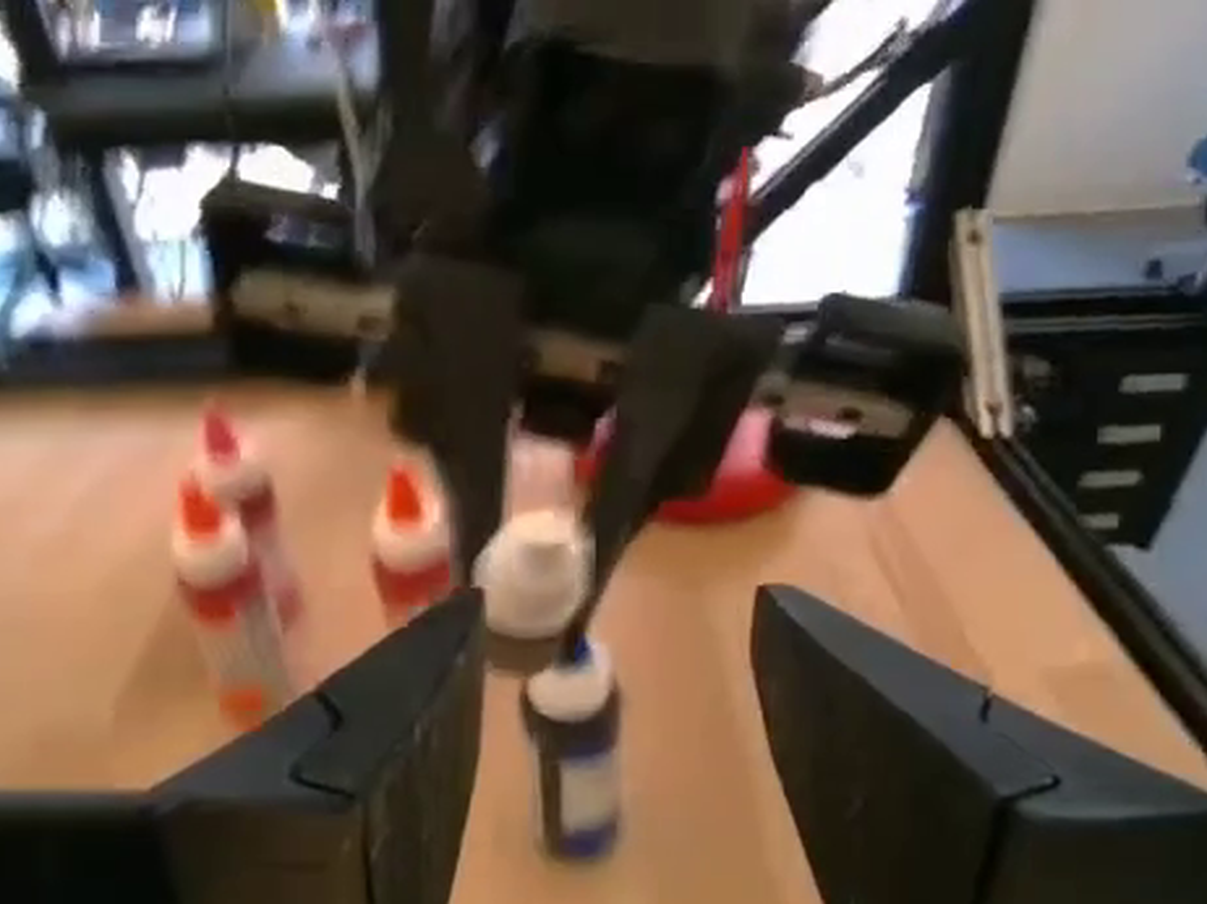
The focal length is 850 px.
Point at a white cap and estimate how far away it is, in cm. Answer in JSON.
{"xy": [536, 557], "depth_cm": 13.2}
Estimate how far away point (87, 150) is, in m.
0.87
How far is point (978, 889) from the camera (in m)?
0.07
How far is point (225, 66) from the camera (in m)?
0.89
